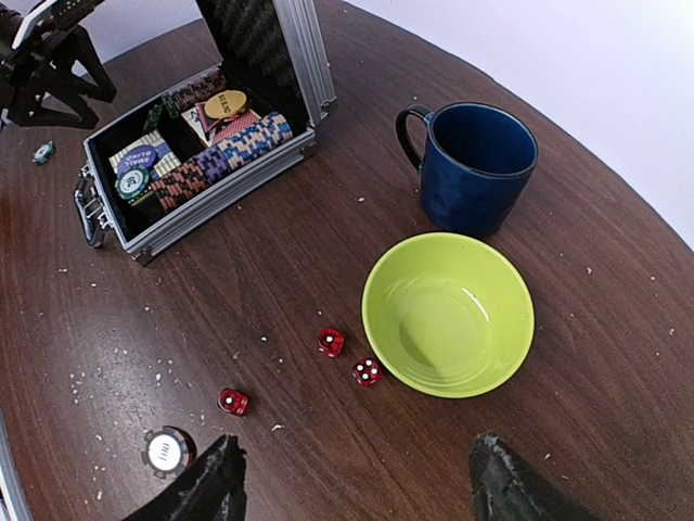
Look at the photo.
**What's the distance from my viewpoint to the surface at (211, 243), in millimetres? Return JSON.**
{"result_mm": 309}

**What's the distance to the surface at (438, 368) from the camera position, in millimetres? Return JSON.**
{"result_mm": 241}

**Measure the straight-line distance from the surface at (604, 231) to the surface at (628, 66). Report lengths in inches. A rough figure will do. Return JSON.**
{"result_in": 7}

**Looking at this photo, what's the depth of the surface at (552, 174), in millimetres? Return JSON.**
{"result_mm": 356}

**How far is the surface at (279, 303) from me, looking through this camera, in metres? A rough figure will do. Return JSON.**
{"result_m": 0.28}

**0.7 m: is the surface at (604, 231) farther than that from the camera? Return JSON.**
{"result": false}

